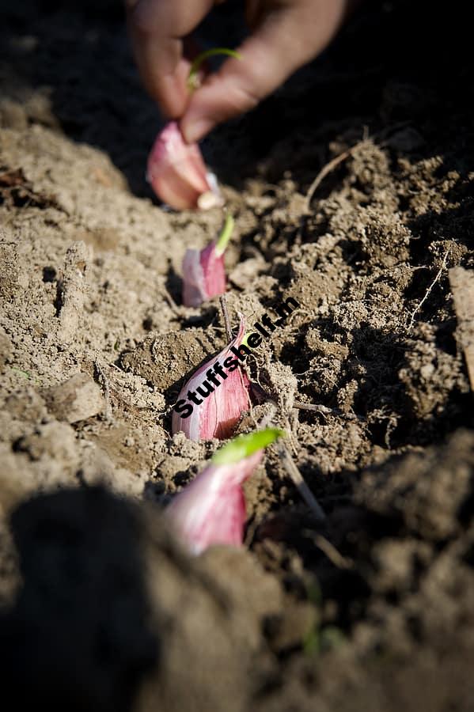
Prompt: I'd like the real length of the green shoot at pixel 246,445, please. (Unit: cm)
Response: around 1.6 cm

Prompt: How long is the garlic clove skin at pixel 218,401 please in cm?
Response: around 3.3 cm

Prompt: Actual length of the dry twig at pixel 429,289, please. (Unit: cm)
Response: around 2.5 cm

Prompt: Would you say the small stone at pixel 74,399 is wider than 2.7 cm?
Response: no

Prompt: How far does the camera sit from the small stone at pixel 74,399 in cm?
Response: around 15.7 cm

